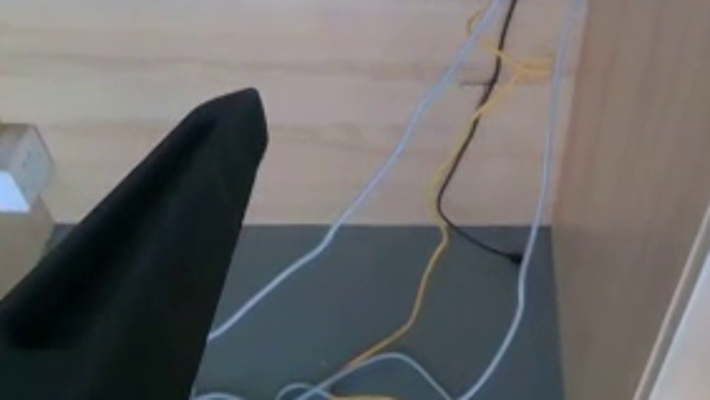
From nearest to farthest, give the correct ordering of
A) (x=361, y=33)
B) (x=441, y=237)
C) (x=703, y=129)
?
(x=703, y=129), (x=361, y=33), (x=441, y=237)

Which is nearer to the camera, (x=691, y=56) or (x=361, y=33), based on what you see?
(x=691, y=56)

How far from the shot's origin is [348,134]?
1147 millimetres

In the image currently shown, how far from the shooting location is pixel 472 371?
44.34 inches

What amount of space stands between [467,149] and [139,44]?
1.376 ft

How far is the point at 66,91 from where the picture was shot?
114.4 centimetres

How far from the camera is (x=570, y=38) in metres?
0.977

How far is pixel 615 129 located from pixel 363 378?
518mm

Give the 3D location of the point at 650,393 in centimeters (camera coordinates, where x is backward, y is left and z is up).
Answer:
(-64.5, -23.0, -15.3)

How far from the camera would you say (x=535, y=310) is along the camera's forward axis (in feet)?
3.813

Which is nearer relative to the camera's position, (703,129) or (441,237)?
(703,129)

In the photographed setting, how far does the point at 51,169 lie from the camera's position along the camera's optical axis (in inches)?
48.73

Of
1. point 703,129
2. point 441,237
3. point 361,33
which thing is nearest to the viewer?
point 703,129

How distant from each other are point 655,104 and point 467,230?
0.640 meters

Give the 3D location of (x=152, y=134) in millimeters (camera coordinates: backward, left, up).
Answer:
(-1189, 253, 84)

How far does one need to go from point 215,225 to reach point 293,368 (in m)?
1.071

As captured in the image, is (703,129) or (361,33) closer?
(703,129)

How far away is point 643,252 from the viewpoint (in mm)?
659

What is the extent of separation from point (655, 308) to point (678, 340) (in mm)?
41

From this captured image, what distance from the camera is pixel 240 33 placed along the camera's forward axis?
3.418 feet

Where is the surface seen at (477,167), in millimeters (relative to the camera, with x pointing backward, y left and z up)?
(-1164, -170, 41)

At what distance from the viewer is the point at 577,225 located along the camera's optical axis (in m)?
0.983
